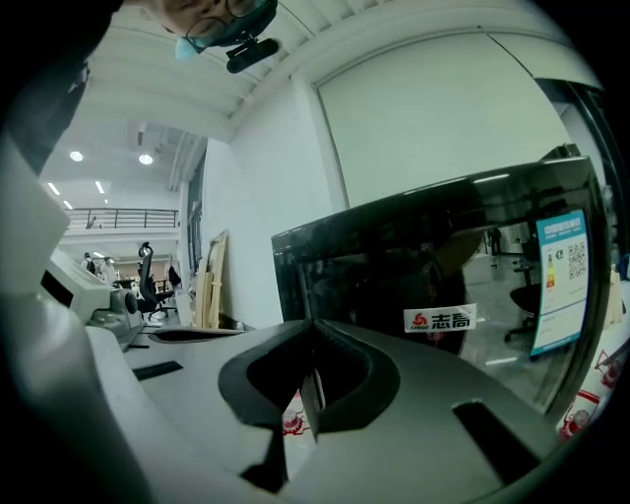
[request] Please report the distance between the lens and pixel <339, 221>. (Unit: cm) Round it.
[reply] 14 cm
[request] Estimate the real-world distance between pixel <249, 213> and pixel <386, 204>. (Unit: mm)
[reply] 1311 mm
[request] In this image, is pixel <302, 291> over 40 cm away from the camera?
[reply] no
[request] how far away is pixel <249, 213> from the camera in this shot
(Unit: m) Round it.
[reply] 1.22 m
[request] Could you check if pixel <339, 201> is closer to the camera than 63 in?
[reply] yes
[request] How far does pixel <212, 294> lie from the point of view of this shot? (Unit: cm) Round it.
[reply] 140 cm
